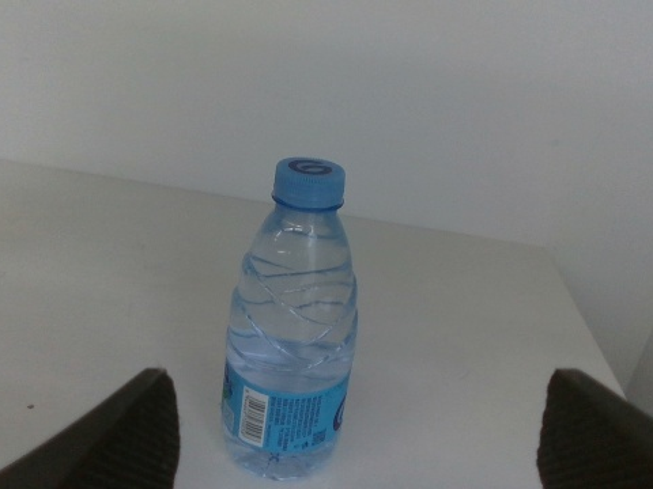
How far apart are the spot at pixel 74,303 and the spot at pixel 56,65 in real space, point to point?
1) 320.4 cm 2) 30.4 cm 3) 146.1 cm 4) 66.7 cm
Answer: 2
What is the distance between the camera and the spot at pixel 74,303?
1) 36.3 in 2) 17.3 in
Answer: 2
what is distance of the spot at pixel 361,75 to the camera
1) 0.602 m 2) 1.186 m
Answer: 1
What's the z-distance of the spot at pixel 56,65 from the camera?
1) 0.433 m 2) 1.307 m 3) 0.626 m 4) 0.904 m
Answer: 3
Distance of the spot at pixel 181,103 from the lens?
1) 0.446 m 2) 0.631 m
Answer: 2
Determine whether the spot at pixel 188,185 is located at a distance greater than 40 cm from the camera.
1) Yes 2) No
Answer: 1
